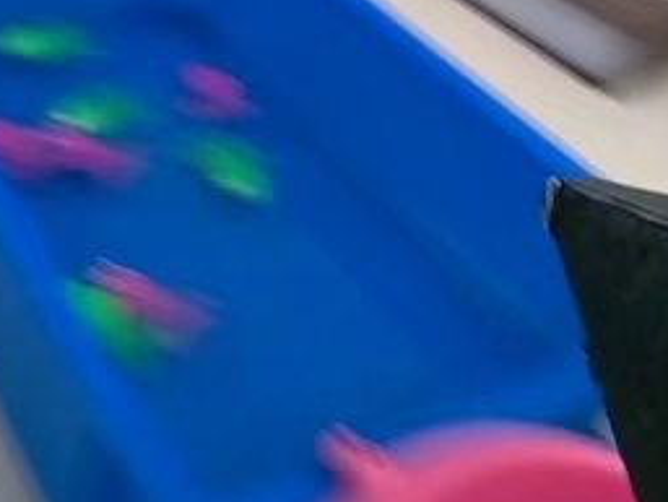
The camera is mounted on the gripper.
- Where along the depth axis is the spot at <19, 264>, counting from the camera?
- about 0.235 metres
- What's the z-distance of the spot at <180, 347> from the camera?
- about 0.310 metres
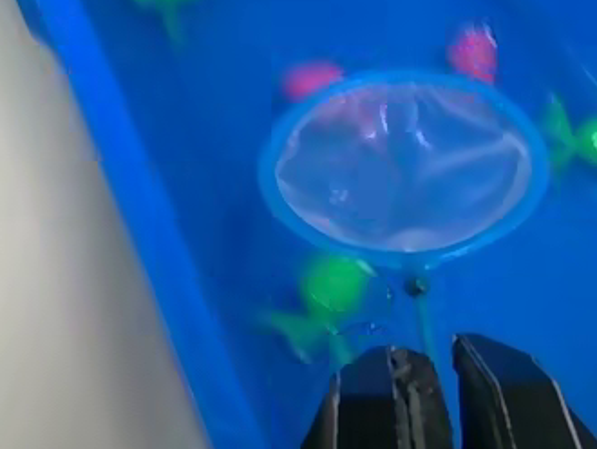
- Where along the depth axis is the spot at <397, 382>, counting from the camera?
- about 0.076 metres
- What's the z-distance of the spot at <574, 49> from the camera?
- about 0.264 metres
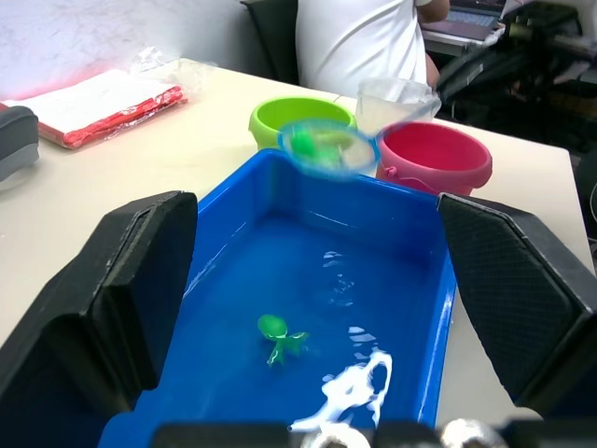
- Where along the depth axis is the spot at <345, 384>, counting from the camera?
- about 0.226 metres
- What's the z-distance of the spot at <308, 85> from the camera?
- about 0.926 metres
